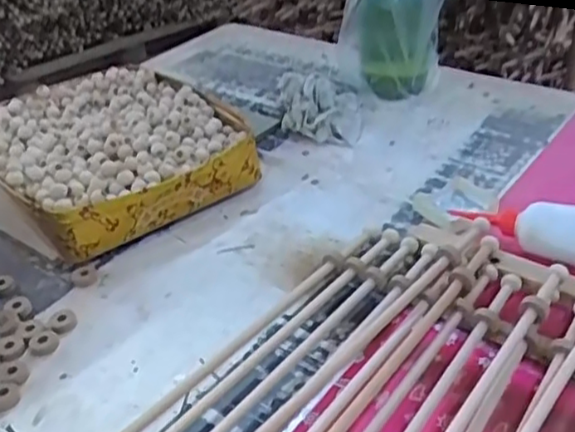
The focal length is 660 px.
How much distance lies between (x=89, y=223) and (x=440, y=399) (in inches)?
15.95

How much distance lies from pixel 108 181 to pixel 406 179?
14.40 inches

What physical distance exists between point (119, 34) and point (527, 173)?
2309 mm

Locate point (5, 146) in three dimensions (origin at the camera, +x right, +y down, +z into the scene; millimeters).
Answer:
(-356, -88, 849)

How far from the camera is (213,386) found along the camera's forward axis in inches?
22.79

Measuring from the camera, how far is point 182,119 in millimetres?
868

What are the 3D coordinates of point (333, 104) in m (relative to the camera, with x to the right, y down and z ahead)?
(0.065, -0.160, 0.942)

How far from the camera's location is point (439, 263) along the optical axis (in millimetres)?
638

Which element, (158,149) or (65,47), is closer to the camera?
(158,149)

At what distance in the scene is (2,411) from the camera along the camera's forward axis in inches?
22.74

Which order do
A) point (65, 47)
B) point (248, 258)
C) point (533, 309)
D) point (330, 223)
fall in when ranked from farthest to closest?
point (65, 47), point (330, 223), point (248, 258), point (533, 309)

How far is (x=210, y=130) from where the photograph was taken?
2.792 feet

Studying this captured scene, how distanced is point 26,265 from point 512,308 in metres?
0.534

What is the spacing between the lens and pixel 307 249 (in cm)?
73.1

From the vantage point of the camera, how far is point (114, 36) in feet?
9.151

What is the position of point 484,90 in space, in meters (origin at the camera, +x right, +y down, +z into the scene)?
(0.320, -0.204, 1.056)

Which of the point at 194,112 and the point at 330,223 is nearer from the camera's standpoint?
the point at 330,223

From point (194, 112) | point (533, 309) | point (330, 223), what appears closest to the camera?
point (533, 309)

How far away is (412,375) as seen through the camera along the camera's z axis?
56.1 centimetres

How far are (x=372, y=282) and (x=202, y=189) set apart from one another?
0.820 feet

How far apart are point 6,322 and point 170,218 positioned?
8.19 inches

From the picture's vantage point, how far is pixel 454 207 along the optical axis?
2.487ft

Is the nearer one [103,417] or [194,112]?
[103,417]
